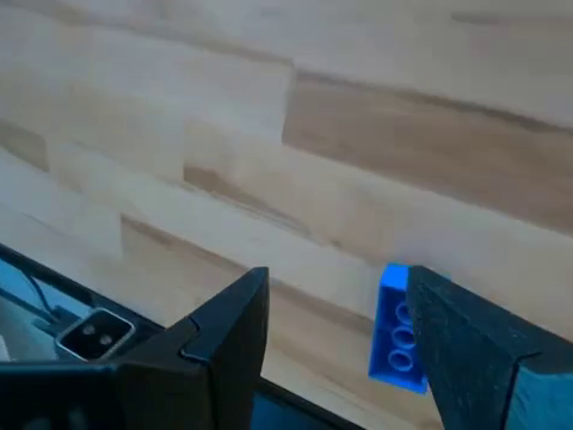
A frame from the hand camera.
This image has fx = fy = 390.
### Q: distance between the point at (473, 392) and the blue block at (396, 342)? Answer in metres. Round it.
Around 0.14 m.

### State how much farther from the camera the point at (73, 100) is than the blue block at (396, 342). Answer in metres. Round it.
Around 0.07 m.

### Is the point at (481, 48) at less than 0.08 m from the camera?
No.

### In terms of distance from the camera, does the point at (473, 392) exceed the point at (94, 71)?
No.

### Is the point at (333, 26) further back in the scene than the point at (203, 206)?
No.

### Using depth, how far is the point at (203, 206) from the point at (528, 36)? Answer in metres. Round it.
Around 0.19 m.

### Report the depth value at the point at (528, 36). Answer in metres. Round it.
Around 0.15 m.

### Estimate the distance that separates the point at (94, 71) and the point at (333, 26). Answer in metres. Round it.
Around 0.16 m.

